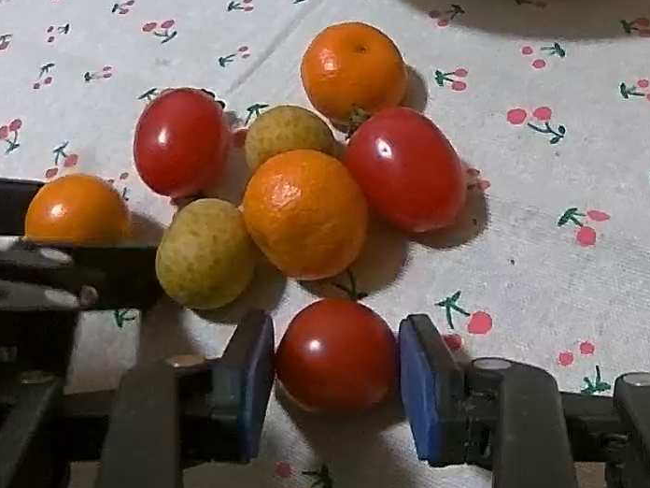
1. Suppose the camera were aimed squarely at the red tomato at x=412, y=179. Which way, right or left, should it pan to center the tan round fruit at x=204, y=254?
left
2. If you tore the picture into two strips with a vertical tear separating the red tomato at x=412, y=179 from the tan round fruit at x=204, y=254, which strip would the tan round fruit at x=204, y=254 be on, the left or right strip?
left
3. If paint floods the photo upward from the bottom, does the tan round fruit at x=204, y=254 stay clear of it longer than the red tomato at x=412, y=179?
no
